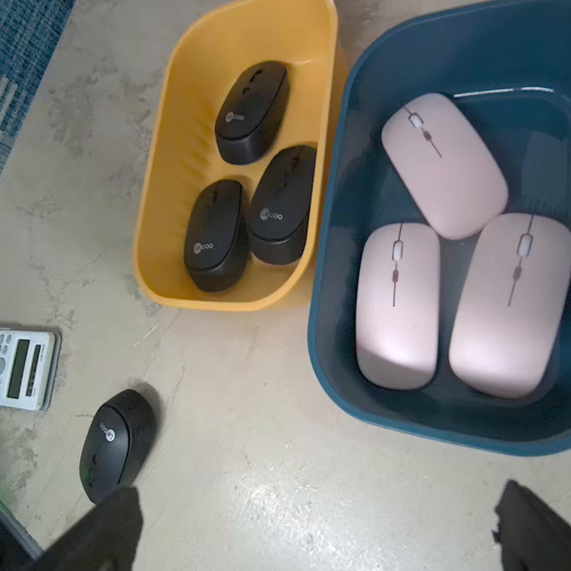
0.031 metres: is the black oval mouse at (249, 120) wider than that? Yes
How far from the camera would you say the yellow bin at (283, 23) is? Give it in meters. 0.332
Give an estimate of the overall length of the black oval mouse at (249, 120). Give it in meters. 0.094
